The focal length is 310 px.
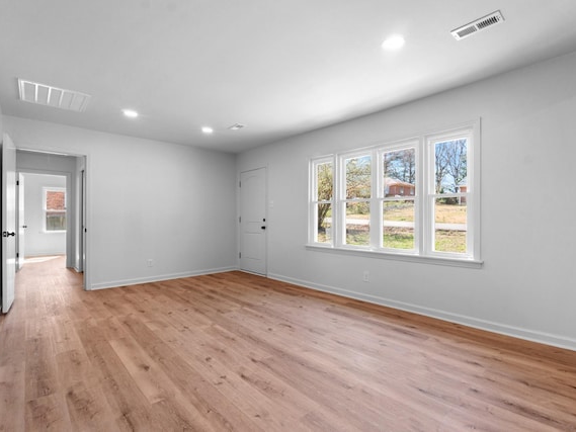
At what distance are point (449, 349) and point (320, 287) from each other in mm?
2432

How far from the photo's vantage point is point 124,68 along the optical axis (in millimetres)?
3007

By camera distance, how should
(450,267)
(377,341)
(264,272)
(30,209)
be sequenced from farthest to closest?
(30,209) > (264,272) > (450,267) > (377,341)

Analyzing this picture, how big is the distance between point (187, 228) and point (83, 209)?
1.79 meters

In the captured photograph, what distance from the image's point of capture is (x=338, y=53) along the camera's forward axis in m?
2.68

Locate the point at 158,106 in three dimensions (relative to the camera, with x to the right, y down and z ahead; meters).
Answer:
(-1.65, -1.40, 4.03)

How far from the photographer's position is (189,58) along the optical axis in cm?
281

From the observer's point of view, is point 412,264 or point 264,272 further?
point 264,272

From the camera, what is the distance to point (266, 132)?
5194 mm

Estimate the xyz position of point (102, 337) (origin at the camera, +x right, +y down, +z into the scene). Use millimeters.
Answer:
(-1784, 1174, 3057)

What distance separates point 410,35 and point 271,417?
2.85 m

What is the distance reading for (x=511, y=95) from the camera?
9.78 feet

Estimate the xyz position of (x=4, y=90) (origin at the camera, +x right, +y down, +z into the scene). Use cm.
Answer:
(-314, -139, 354)

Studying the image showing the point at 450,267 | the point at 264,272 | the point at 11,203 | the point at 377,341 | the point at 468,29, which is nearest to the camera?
the point at 468,29

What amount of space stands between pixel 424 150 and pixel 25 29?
3.89 meters

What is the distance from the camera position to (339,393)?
2.04 m

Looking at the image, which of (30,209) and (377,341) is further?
(30,209)

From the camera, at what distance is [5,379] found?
2.27m

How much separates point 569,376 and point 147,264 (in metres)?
5.75

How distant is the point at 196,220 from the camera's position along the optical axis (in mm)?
6332

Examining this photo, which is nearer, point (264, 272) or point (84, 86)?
point (84, 86)

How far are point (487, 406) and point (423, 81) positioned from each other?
289 centimetres

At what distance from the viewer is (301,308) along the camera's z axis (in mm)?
3982
